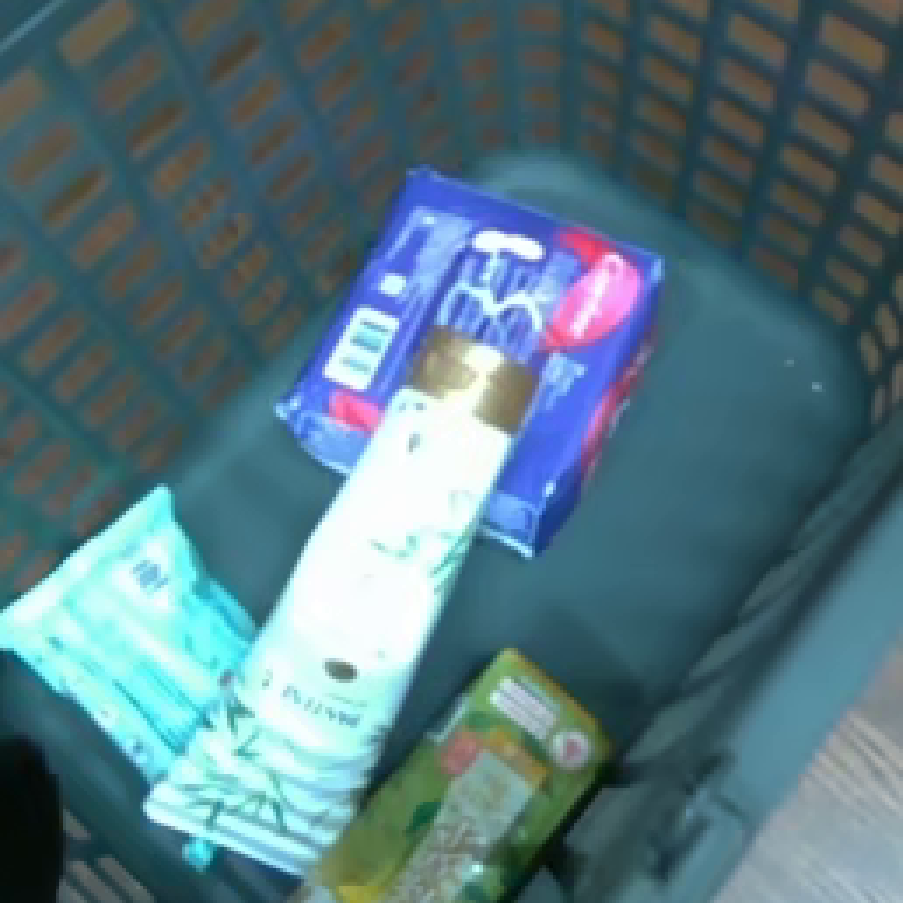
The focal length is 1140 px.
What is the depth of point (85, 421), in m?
0.424
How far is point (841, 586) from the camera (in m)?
0.229
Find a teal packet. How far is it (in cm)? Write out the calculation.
Location: (127, 628)
Opposite edges: (70, 555), (204, 716)
Size in the image = sqrt((204 - 70)^2 + (716 - 555)^2) = 209 px
Actual size: about 8.5 cm
Distance = focal length * actual size / size in the image = 1140 * 8.5 / 209 = 46.4 cm
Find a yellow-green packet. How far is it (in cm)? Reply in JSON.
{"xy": [439, 848], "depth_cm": 39.4}
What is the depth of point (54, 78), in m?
0.323
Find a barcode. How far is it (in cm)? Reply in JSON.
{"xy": [351, 365], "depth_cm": 45.5}
